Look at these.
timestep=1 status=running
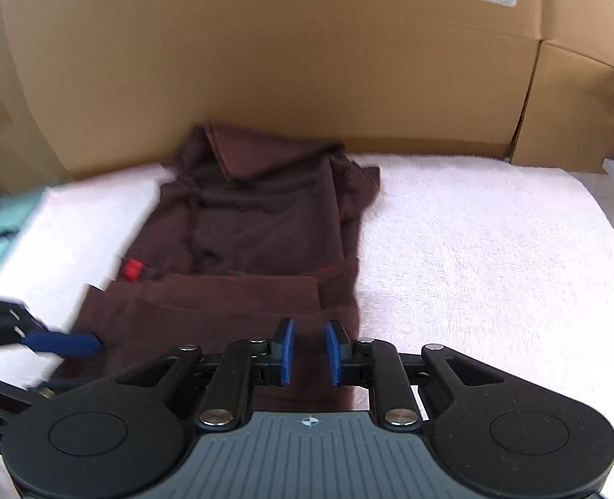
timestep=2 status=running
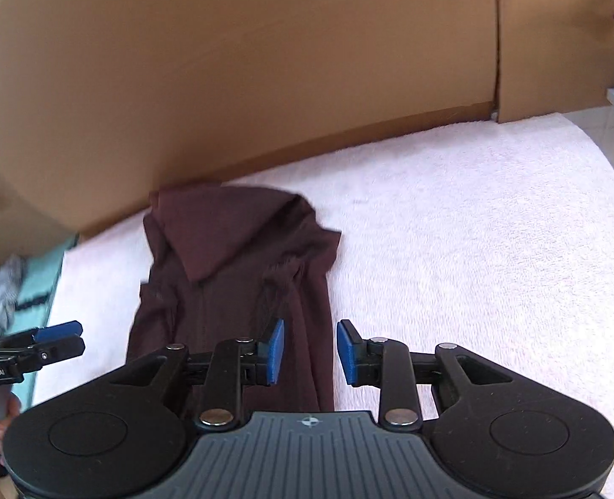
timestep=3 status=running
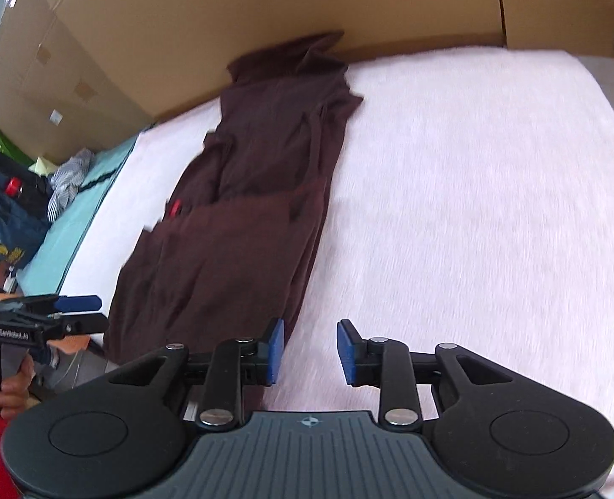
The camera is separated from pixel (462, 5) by 0.251 m.
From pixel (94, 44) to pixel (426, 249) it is 0.623 m.
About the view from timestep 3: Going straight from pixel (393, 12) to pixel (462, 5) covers 0.088 m.
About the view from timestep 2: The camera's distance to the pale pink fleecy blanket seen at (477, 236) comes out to 0.228 m.
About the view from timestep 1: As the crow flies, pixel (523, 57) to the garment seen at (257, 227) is 0.329 m.
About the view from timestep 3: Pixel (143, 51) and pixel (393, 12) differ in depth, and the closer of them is pixel (393, 12).
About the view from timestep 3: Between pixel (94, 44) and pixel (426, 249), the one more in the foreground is pixel (426, 249).
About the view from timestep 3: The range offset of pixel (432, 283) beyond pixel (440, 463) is 0.151 m.
